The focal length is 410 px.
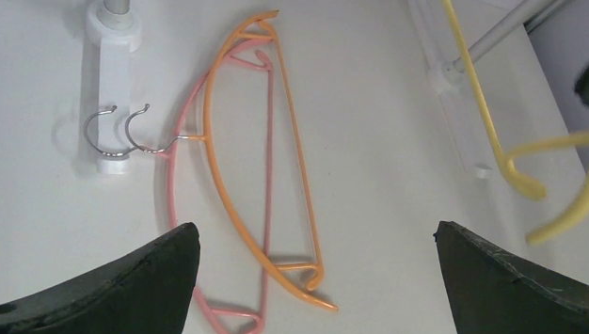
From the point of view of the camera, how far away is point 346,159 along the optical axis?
0.54 meters

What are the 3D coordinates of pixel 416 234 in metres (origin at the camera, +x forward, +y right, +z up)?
(0.528, 0.164, -0.091)

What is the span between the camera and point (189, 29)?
1.736 feet

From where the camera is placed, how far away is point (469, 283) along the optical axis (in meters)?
0.11

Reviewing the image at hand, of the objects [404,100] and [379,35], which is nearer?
[404,100]

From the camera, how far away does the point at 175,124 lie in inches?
18.40

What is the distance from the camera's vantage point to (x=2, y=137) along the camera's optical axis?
39.6 cm

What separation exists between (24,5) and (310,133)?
1.131 feet

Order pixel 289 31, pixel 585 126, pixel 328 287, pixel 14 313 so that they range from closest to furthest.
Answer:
1. pixel 14 313
2. pixel 328 287
3. pixel 289 31
4. pixel 585 126

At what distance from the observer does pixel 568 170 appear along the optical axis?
72.2 cm

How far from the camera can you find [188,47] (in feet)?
1.70

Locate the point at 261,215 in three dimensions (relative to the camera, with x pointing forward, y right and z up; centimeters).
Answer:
(45.9, -3.7, -5.6)

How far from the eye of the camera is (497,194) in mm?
621

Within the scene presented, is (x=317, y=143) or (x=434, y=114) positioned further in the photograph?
(x=434, y=114)

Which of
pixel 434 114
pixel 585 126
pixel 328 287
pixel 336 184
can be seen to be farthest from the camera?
pixel 585 126

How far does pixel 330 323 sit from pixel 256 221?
0.456 feet

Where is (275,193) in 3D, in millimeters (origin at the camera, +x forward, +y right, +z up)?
(478, -22, -31)

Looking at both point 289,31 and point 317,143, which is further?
point 289,31

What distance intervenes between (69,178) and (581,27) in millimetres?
978

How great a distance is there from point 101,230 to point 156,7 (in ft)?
0.96

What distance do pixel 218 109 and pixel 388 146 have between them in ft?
0.79

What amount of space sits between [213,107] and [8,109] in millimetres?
198

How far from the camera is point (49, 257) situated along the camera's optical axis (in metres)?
0.37
